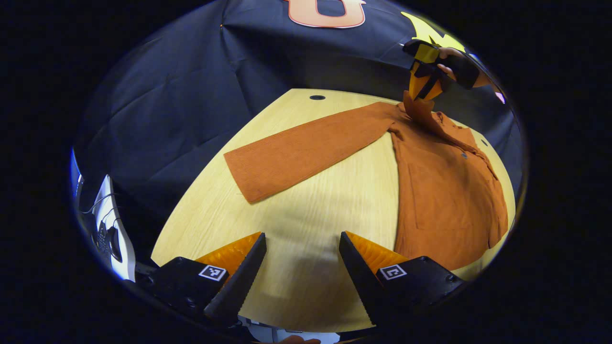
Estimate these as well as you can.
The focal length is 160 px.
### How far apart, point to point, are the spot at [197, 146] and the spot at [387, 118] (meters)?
0.714 meters

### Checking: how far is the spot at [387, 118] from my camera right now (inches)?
12.9 inches

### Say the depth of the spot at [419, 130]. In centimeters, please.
29.0 centimeters

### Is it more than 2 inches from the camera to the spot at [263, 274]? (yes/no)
yes

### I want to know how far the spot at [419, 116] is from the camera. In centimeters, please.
27.6 centimeters

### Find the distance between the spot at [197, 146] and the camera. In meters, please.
0.538 meters

